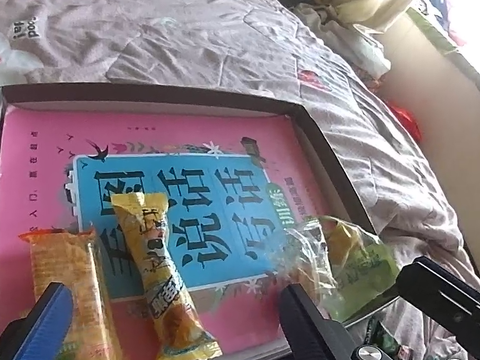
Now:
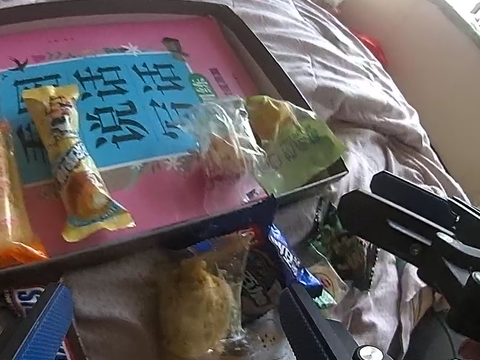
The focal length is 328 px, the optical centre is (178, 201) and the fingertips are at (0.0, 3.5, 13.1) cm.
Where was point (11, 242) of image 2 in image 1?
out of view
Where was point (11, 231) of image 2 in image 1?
[109, 359]
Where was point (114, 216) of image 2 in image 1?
[204, 345]
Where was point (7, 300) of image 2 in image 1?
out of view
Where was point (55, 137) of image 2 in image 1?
[153, 262]
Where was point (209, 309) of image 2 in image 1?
out of view
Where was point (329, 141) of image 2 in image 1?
[387, 265]
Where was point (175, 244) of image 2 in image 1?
out of view
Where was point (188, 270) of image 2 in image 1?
out of view
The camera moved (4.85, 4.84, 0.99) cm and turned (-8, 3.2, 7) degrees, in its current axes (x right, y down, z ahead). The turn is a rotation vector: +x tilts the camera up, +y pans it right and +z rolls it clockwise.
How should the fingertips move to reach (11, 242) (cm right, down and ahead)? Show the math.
Same point in image 1: out of view, so can't triangulate
Depth: about 14.6 cm
Right of the camera: about -8.3 cm
Down from the camera: about 2.0 cm
From the fingertips = (right, down, depth) - fingertips = (-8.3, 2.0, 14.6) - (0.0, 3.5, 13.1) = (-8.3, -1.5, 1.5) cm
Would closing now pinch that exact spot? no
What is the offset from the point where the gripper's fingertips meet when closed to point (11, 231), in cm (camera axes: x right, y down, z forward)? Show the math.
Same point in image 1: (109, 359)
Lens distortion: too large to triangulate
Depth: about 14.9 cm
Right of the camera: about -8.4 cm
Down from the camera: about 1.5 cm
From the fingertips = (right, down, depth) - fingertips = (-8.4, 1.5, 14.9) - (0.0, 3.5, 13.1) = (-8.4, -2.0, 1.8) cm
Would closing now pinch that exact spot? no
